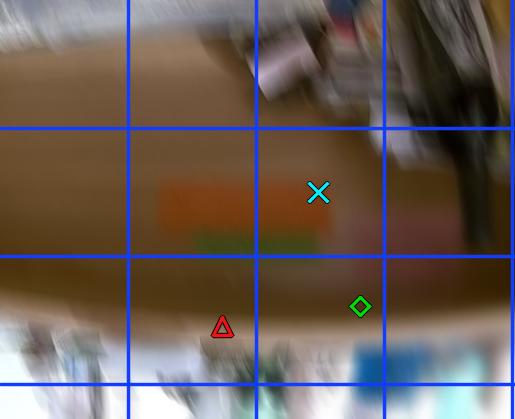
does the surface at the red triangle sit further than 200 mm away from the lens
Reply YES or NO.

YES.

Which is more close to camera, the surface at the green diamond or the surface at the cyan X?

The surface at the green diamond.

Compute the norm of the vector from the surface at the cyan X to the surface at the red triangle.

~262 mm.

